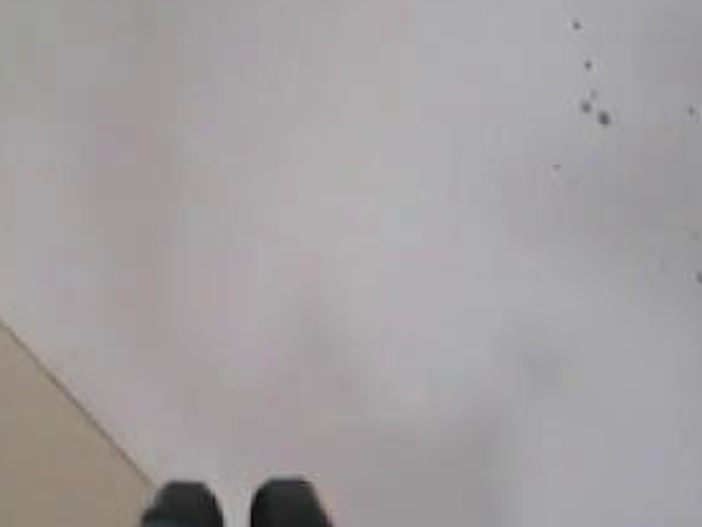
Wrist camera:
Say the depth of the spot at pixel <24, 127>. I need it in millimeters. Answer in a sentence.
The camera sees the spot at pixel <24, 127> at a depth of 780 mm.
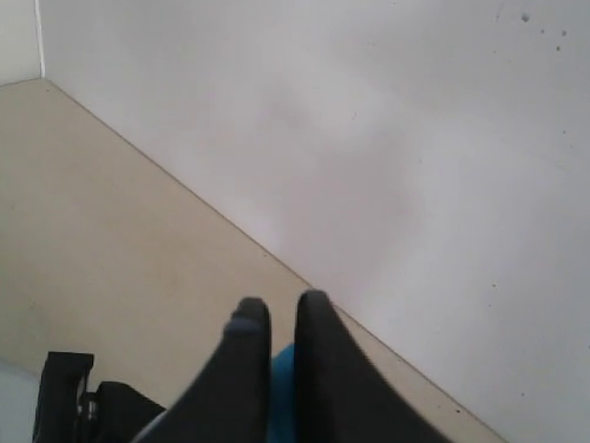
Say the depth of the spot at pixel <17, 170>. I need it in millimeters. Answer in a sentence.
The camera sees the spot at pixel <17, 170> at a depth of 528 mm.
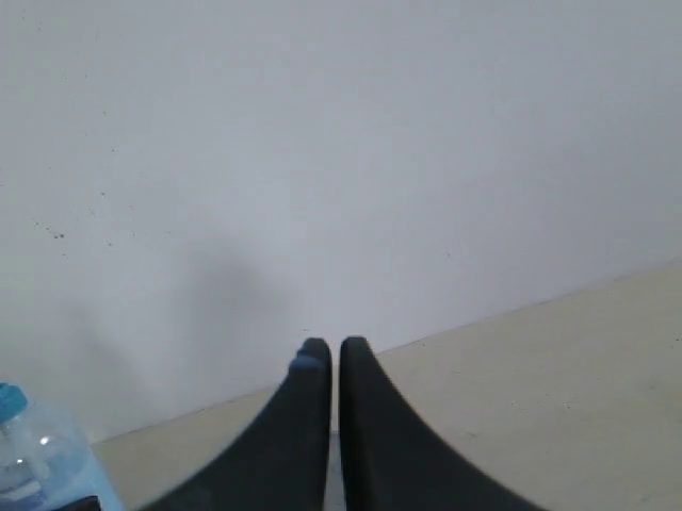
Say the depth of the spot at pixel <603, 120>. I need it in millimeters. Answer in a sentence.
The camera sees the spot at pixel <603, 120> at a depth of 599 mm.
